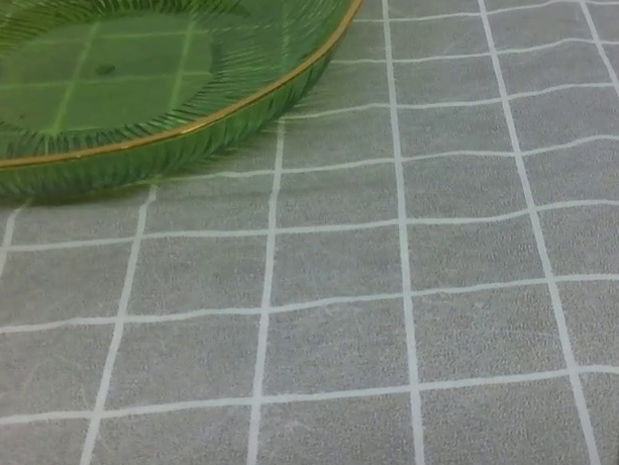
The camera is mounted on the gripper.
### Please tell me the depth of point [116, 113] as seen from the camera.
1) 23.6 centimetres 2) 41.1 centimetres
2

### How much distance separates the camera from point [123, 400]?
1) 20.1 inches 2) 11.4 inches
2

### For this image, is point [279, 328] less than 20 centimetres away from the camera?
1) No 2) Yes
1

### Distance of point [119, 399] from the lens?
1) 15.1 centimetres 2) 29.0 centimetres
2

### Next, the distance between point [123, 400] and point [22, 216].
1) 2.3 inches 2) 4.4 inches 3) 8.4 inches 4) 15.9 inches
2

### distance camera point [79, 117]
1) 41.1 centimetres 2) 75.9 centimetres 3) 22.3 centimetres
1

